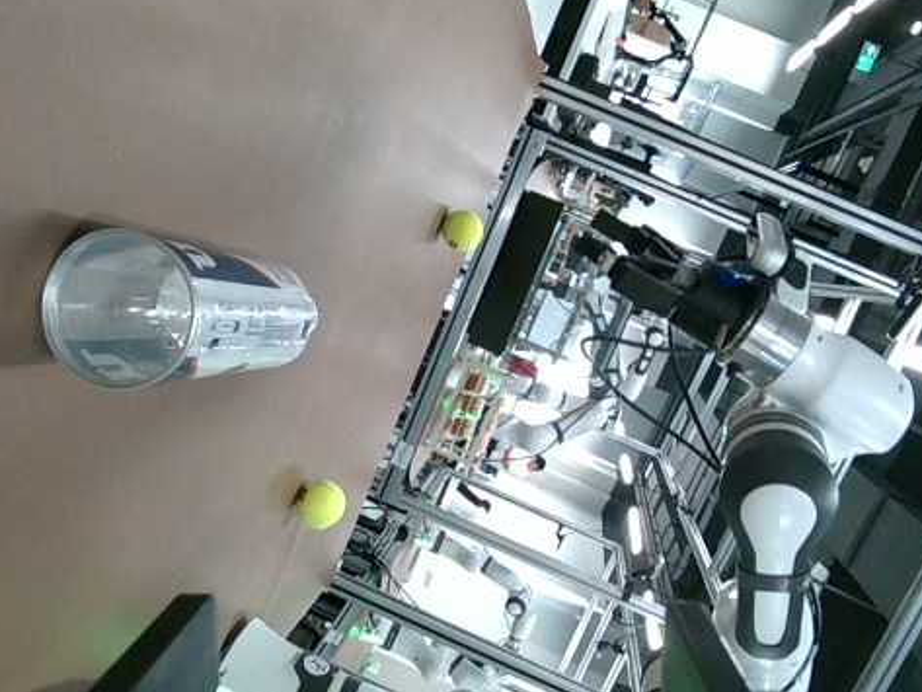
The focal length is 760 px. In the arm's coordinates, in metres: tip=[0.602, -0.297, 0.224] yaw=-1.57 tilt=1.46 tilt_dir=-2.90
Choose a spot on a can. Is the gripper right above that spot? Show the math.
Can: at (172, 305)
Spot straight below the gripper: left of the picture
Gap right in the picture ≈ 0.056 m
Gap up in the picture ≈ -0.175 m
Picture right, in the arm's axes = (cos(yaw), sin(yaw)) = (cos(-1.57), sin(-1.57)) = (0.001, -1.000)
Picture up, in the arm's axes = (-sin(yaw), cos(yaw)) = (1.000, 0.001)
Move = gap right * picture right + gap up * picture up = 0.056 * (0.001, -1.000) + (-0.175) * (1.000, 0.001) = (-0.175, -0.056) m
Goal = tip + move = (0.602, -0.297) + (-0.175, -0.056) = (0.427, -0.353) m
Length of the move = sqrt((-0.175)^2 + (-0.056)^2) = 0.184 m
Lined up (within 0.02 m)? 0.184 >= 0.02, so no
